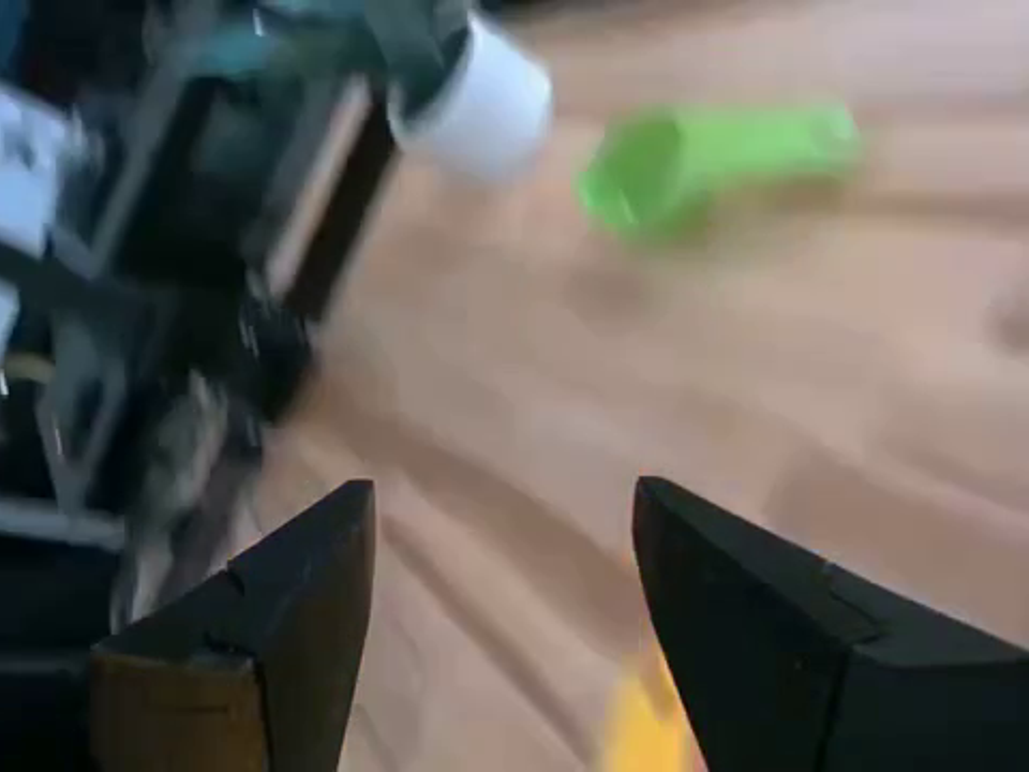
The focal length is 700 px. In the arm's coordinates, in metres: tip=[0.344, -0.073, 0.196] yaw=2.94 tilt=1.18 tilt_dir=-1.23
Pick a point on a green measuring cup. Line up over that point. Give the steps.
Green measuring cup: pixel (678, 153)
Going straight down, the gripper lands at: (982, 664)
Offset right in the picture ≈ -0.036 m
Offset up in the picture ≈ 0.246 m
Picture right, in the arm's axes = (cos(yaw), sin(yaw)) = (cos(2.94), sin(2.94)) = (-0.980, 0.200)
Picture up, in the arm's axes = (-sin(yaw), cos(yaw)) = (-0.200, -0.980)
Move = offset right · picture right + offset up · picture up = -0.036 · (-0.980, 0.200) + 0.246 · (-0.200, -0.980) = (-0.014, -0.248) m
Target = tip + move = (0.344, -0.073) + (-0.014, -0.248) = (0.330, -0.321) m
Distance to move = √((-0.014)² + (-0.248)²) = 0.248 m
Lined up before moving (within 0.02 m)? 0.248 ≥ 0.02, so no
